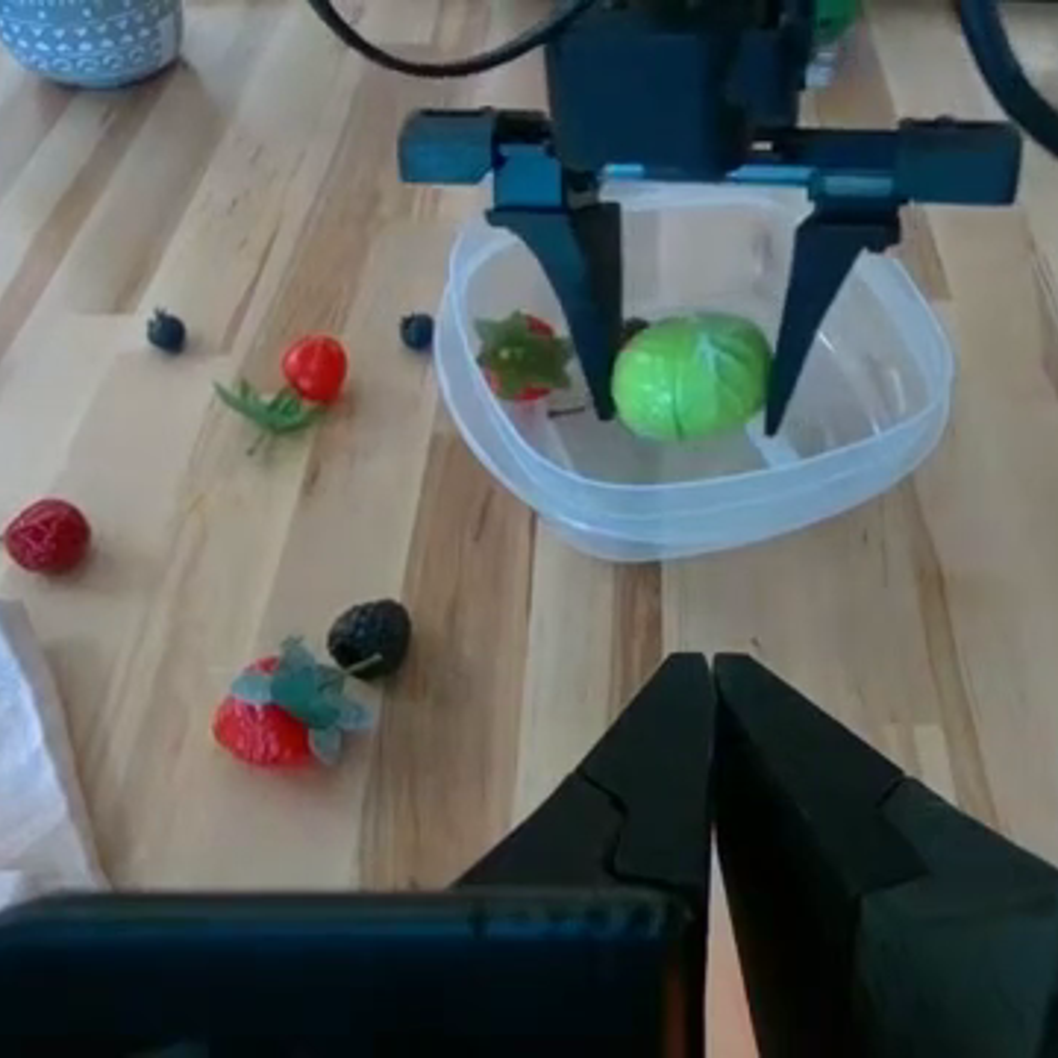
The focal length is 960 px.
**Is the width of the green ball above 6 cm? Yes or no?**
No.

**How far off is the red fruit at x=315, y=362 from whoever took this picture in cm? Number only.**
36.4

